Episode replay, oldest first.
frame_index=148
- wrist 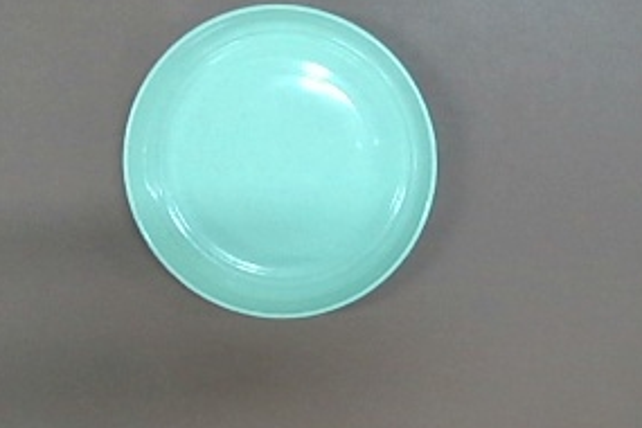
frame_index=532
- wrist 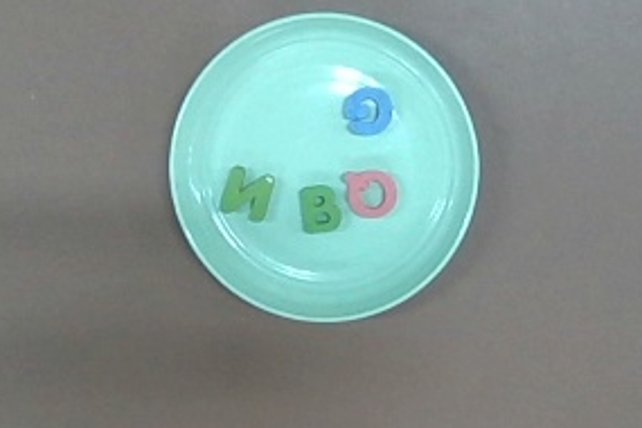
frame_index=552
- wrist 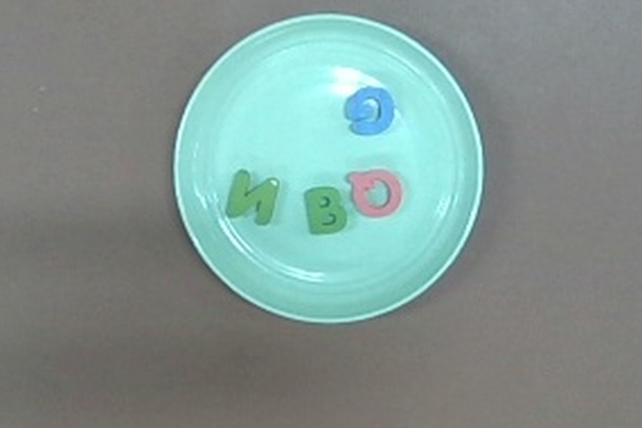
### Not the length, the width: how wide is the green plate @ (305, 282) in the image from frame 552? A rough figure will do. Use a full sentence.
The width of the green plate @ (305, 282) in the image from frame 552 is 0.20 m.

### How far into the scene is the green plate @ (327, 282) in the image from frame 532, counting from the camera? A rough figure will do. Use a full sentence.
Relative to the camera, the green plate @ (327, 282) in the image from frame 532 sits at a depth of 0.59 m.

